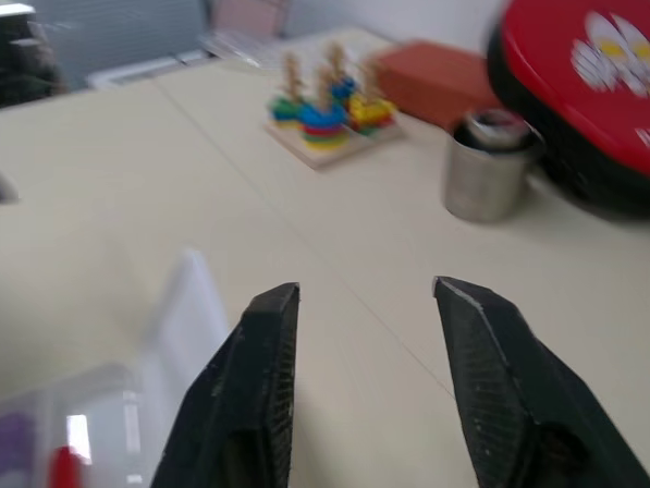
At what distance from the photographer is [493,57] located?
0.42 m

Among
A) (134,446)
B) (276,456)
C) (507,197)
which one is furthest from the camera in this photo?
(507,197)

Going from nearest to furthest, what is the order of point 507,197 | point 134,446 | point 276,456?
point 276,456
point 134,446
point 507,197

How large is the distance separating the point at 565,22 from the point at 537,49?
0.05 m

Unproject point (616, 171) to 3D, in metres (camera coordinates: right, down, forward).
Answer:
(0.249, -0.062, 0.362)

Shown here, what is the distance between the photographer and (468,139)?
0.37 metres

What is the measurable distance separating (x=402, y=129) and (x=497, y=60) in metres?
0.13

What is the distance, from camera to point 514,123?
14.38 inches

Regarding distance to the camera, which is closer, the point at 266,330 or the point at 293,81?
the point at 266,330

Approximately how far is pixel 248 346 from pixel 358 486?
0.19 metres

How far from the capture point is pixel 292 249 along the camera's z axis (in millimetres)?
368

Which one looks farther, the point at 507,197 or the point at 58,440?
the point at 507,197

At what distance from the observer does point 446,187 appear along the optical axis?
40.3 cm

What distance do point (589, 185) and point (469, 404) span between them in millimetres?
381

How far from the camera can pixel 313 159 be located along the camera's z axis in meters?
0.46

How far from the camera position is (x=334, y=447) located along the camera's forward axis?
0.773ft

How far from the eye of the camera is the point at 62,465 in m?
0.22

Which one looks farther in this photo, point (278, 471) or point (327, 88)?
point (327, 88)

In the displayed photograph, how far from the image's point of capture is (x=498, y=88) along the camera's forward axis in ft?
1.37

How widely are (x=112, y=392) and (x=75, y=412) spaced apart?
22mm

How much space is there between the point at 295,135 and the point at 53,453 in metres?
0.38

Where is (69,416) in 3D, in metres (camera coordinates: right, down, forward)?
(-0.152, 0.103, 0.251)

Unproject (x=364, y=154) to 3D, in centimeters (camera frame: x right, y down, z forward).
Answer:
(4.5, -10.2, 49.1)
